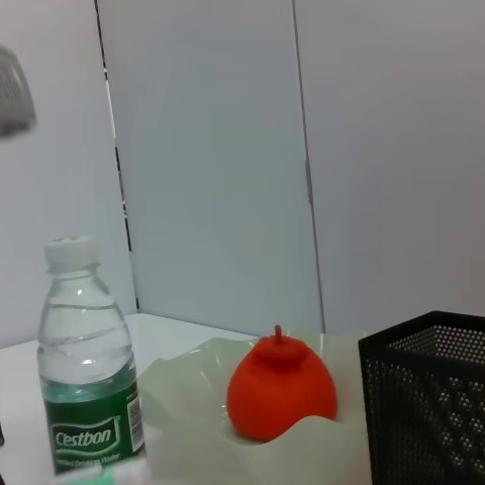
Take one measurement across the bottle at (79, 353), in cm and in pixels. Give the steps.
Actual size ≈ 5.9 cm
Edges: (37, 360), (131, 345)
Size in pixels = sqrt((131 - 37)^2 + (360 - 345)^2) = 95 px
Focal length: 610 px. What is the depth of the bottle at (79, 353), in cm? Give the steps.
Distance from the camera = focal length * actual size / size in pixels = 610 * 5.9 / 95 = 37.9 cm
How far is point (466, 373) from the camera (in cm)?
28.3
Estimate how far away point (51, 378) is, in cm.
37.9
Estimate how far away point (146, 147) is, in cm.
90.0
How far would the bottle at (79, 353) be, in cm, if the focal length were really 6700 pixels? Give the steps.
Distance from the camera = focal length * actual size / size in pixels = 6700 * 5.9 / 95 = 416.1 cm
